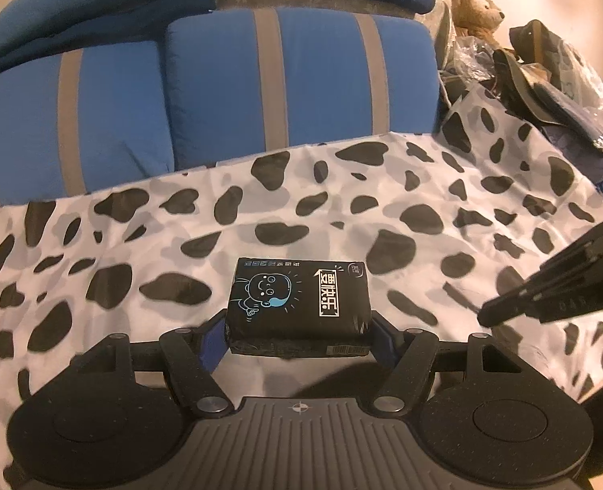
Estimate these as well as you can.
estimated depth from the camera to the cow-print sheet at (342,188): 49 cm
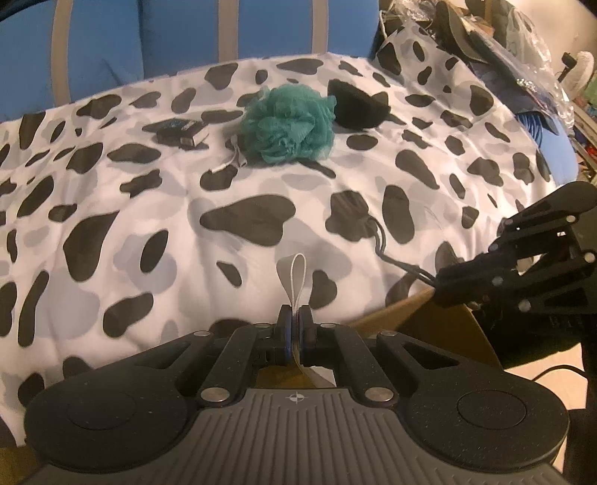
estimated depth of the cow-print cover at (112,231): 26 cm
